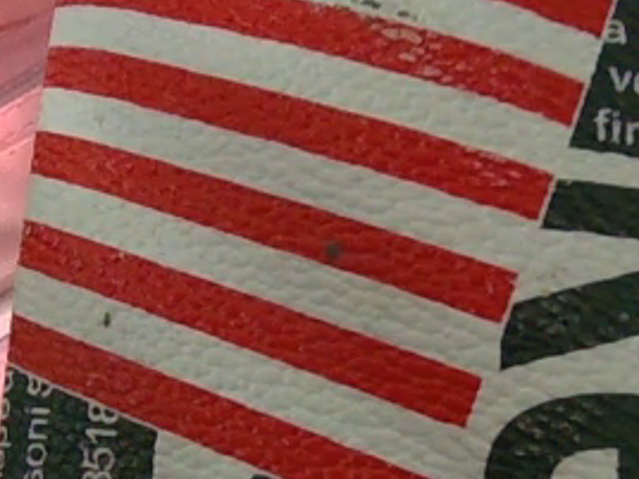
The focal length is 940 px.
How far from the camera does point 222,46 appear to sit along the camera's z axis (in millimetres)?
75

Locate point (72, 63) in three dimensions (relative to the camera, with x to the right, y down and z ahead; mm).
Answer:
(-20, -14, 78)

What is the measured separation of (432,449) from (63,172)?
0.036 meters

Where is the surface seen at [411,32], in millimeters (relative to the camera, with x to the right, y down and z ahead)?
(7, -16, 73)

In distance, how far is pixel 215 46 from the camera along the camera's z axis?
0.248ft

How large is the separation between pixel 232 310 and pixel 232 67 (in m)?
0.019

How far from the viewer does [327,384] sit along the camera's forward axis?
0.219 ft

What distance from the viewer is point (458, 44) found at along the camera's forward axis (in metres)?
0.073

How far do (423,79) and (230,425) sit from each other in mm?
30

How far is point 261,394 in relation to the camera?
0.222ft

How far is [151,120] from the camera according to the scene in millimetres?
75

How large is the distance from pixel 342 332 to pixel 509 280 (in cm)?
1.3

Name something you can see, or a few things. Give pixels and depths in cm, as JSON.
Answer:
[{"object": "pencil case", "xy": [354, 299], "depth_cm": 6.8}]

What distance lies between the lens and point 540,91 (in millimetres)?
71

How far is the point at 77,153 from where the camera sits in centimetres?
7.6
